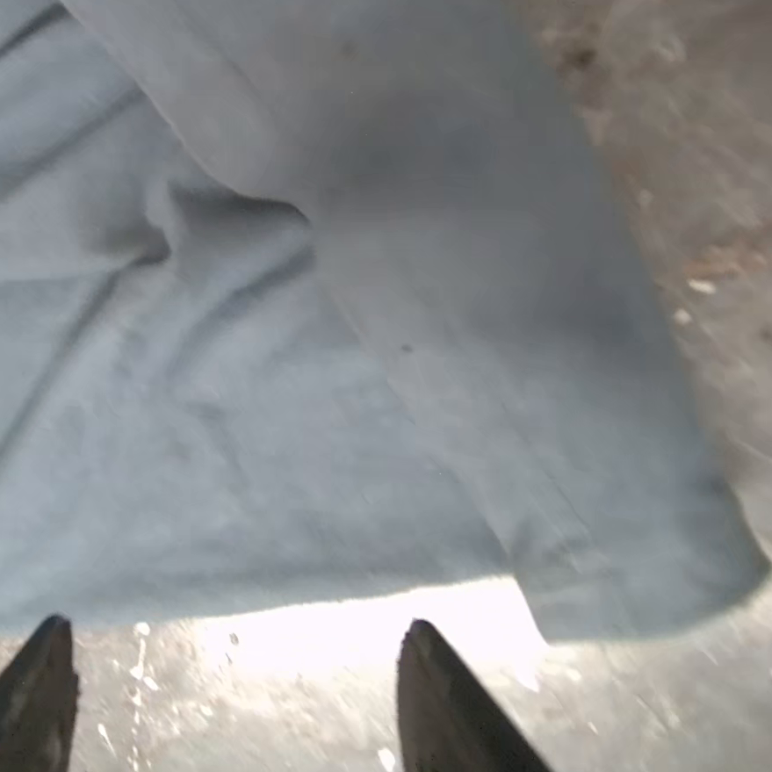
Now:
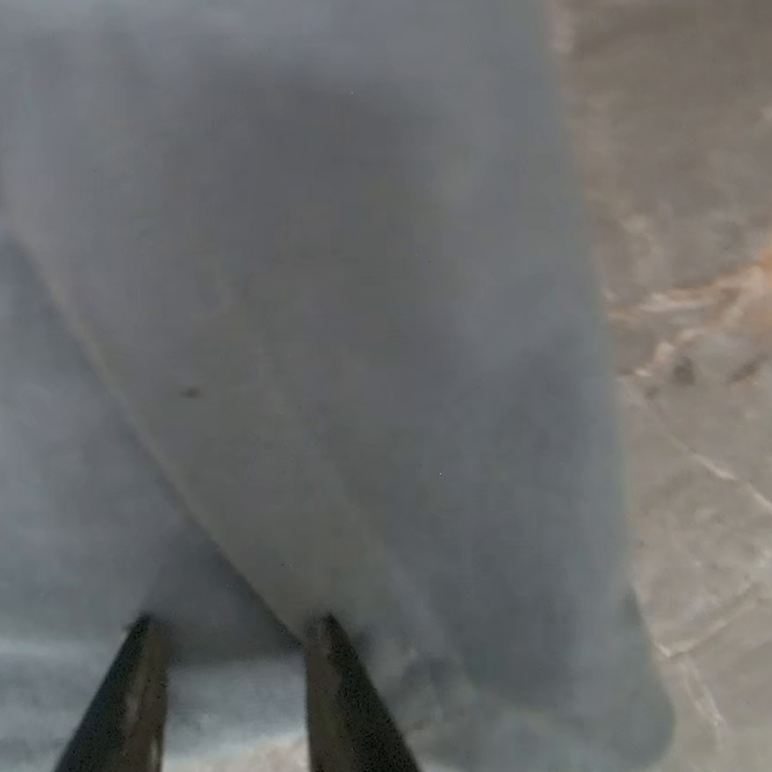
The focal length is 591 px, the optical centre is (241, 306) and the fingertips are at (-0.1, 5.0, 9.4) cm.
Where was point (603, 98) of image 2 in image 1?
[724, 71]
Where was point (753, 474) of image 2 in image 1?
out of view
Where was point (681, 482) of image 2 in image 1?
out of view
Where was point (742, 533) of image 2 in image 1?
out of view
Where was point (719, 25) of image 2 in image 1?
out of view
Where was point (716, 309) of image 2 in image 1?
out of view
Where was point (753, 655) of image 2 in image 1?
out of view
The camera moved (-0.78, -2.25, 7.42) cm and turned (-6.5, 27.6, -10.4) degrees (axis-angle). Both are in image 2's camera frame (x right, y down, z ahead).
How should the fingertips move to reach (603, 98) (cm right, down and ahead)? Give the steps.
Match in image 1: (724, 71)
Lens distortion: small
Corrected for the turn = (724, 71) rotated by (6.5, -27.6, 10.4) degrees = (404, 106)
Disparity in x = 404 - 603 = -199 px
Pixels from centre = 404 - 241 = 163 px
Depth = (focal length · move right - pixels from centre · move ahead) / disparity = (591 · (-0.78) - 163 · 7.42) / (-199) = (-460.98 - 1209.46) / (-199) = -1670.44 / (-199) = 8.4 cm
Right of the camera ≈ 5.2 cm
Down from the camera ≈ -2.8 cm
From the fingertips = (right, down, depth) - fingertips = (5.2, -2.8, 8.4) - (-0.1, 5.0, 9.4) = (5.3, -7.8, -1.0) cm
If I closed now, would that point be between the fingertips? no
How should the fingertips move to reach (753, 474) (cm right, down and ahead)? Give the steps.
Match in image 1: out of view, so can't triangulate
Depth ≈ 9.9 cm
Right of the camera ≈ 8.7 cm
Down from the camera ≈ 2.7 cm
From the fingertips = (right, down, depth) - fingertips = (8.7, 2.7, 9.9) - (-0.1, 5.0, 9.4) = (8.8, -2.3, 0.5) cm
If I closed now, would that point be between the fingertips? no
